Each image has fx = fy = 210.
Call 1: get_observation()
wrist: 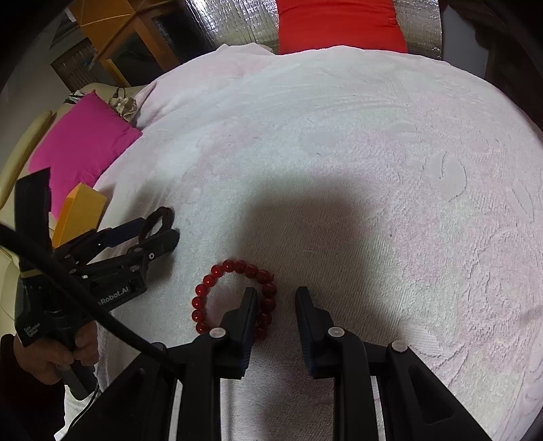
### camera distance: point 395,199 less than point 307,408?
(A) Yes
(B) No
B

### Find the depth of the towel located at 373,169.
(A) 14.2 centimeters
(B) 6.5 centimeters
A

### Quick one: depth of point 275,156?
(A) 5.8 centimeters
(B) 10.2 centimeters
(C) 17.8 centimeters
C

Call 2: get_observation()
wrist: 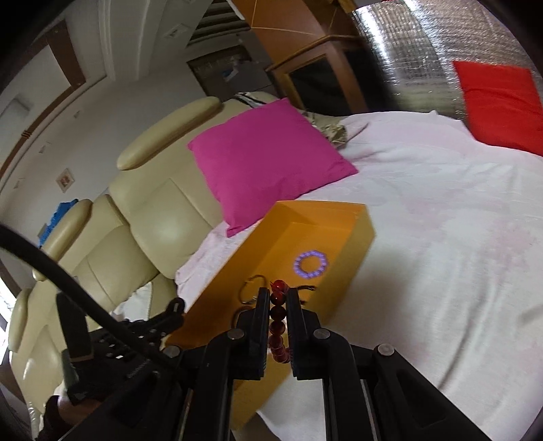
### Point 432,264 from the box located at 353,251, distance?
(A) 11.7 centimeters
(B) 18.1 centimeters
A

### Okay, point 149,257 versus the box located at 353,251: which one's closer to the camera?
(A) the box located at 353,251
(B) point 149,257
A

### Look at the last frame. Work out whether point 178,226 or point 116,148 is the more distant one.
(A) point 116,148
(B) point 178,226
A

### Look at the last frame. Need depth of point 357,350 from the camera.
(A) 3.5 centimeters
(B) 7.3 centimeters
B

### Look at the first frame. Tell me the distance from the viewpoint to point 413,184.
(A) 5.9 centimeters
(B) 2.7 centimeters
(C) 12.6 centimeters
C

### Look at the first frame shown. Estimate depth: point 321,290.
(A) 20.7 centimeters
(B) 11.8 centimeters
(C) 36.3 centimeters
B

